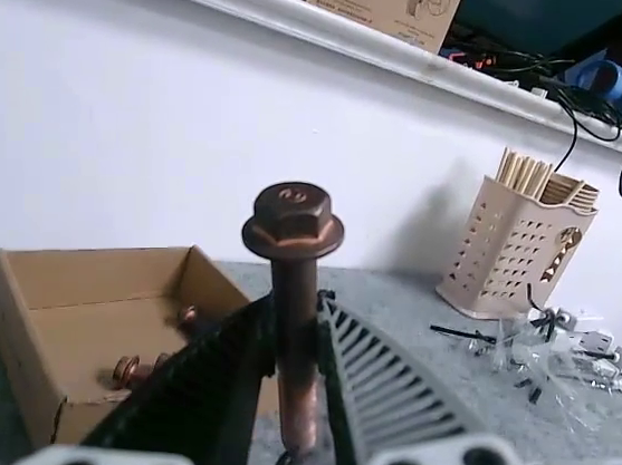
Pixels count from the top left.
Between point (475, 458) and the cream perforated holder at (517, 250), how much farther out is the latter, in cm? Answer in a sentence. The cream perforated holder at (517, 250) is more remote from the camera than point (475, 458) by 58.3 cm.
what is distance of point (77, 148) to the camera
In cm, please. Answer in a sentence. In this image, the depth of point (77, 148) is roughly 42.6 cm.
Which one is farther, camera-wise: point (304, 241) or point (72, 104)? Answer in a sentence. Of the two, point (304, 241) and point (72, 104), the farther is point (72, 104).
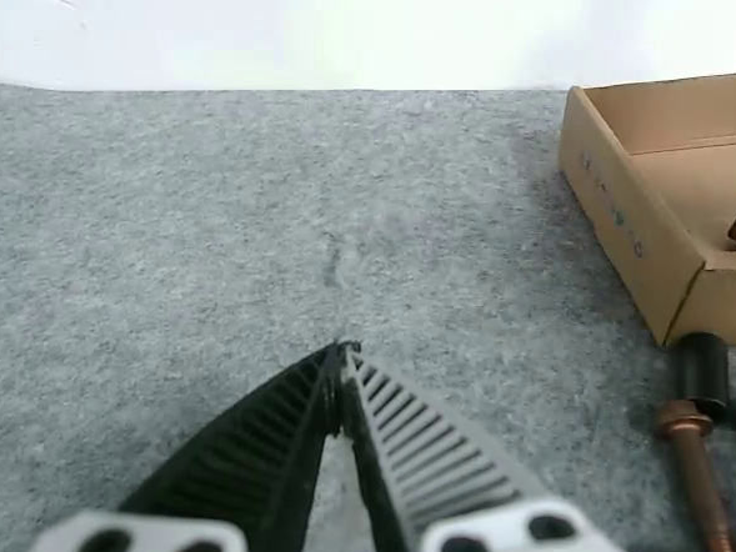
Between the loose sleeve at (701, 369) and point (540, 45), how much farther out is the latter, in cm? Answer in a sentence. Point (540, 45) is more remote from the camera than the loose sleeve at (701, 369) by 19.1 cm.
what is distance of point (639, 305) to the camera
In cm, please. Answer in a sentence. In this image, the depth of point (639, 305) is roughly 25.8 cm.
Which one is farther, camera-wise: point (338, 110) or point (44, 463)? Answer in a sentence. Of the two, point (338, 110) and point (44, 463), the farther is point (338, 110).
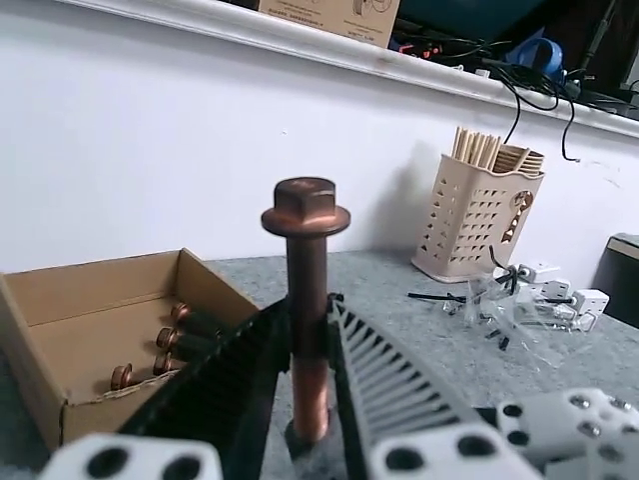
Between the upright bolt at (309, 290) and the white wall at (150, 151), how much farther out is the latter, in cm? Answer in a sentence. The white wall at (150, 151) is more remote from the camera than the upright bolt at (309, 290) by 33.0 cm.
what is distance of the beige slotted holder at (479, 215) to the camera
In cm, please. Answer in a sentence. In this image, the depth of the beige slotted holder at (479, 215) is roughly 65.5 cm.
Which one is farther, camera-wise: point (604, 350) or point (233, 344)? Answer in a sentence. Of the two, point (604, 350) and point (233, 344), the farther is point (604, 350).
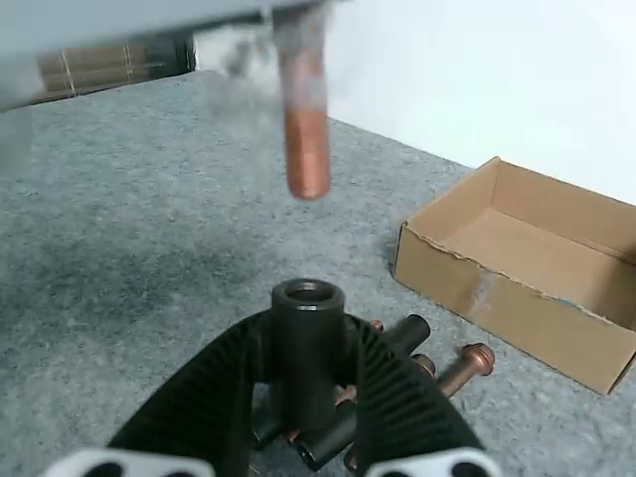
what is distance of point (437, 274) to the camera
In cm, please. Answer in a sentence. In this image, the depth of point (437, 274) is roughly 30.0 cm.
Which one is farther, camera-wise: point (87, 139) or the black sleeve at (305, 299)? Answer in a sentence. Of the two, point (87, 139) and the black sleeve at (305, 299), the farther is point (87, 139).
